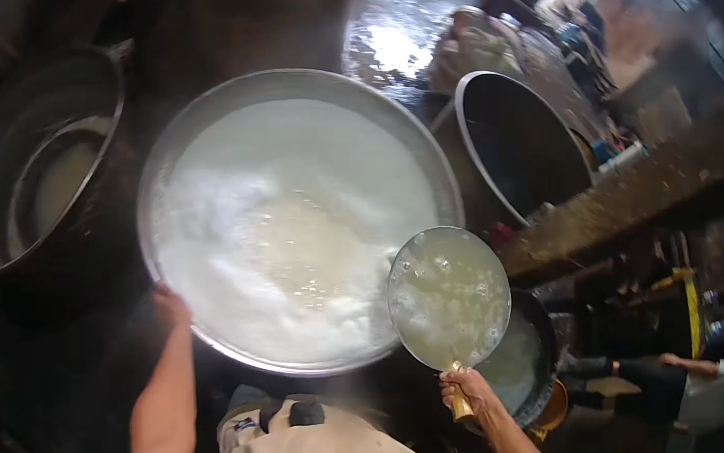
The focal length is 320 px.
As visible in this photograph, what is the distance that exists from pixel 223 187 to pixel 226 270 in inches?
8.21

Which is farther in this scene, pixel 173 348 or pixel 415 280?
pixel 415 280

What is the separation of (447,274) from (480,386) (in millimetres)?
230

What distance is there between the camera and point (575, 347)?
210.0cm

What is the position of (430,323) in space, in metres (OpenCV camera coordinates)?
(0.132, 0.182, 0.574)

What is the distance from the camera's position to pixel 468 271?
628 mm

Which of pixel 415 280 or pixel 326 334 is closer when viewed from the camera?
pixel 415 280

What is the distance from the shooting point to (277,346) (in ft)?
2.123

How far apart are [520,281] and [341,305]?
1.739 feet

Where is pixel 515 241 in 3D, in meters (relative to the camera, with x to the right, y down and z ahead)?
(0.452, 0.039, 0.859)

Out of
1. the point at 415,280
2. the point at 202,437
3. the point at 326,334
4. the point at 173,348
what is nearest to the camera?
the point at 173,348

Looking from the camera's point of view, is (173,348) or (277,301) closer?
(173,348)

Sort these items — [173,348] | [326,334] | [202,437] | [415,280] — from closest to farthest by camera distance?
[173,348] → [415,280] → [326,334] → [202,437]

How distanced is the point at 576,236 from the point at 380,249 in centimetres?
49.8

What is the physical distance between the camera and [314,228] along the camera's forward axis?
2.579 feet

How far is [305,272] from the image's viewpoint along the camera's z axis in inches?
29.15

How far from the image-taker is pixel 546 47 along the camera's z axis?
302.8 centimetres

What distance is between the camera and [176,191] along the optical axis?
67.9cm

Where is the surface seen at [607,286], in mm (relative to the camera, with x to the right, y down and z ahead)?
(1801, 402, 1780)

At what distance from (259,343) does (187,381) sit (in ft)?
0.945

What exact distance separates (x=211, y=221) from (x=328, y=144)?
14.66 inches

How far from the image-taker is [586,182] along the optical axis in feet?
3.845

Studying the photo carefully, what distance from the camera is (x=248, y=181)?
767 millimetres
